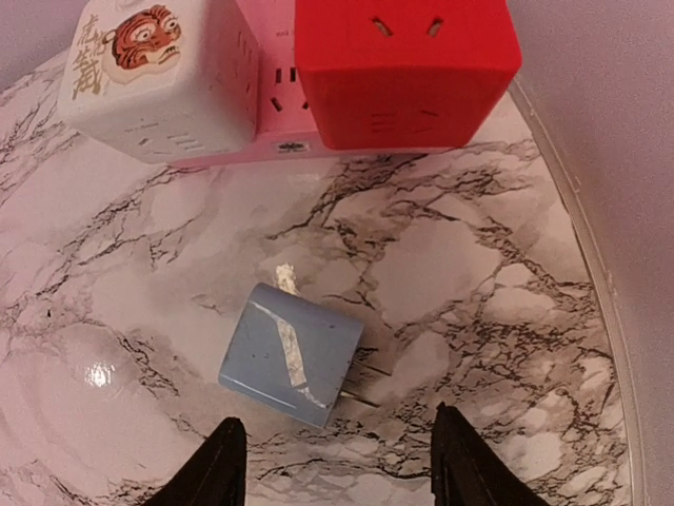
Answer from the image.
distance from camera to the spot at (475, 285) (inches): 5.7
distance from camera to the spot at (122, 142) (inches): 4.5
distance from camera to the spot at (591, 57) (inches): 5.2
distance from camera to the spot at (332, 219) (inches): 6.3
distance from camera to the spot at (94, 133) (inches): 4.0
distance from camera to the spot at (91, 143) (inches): 7.5
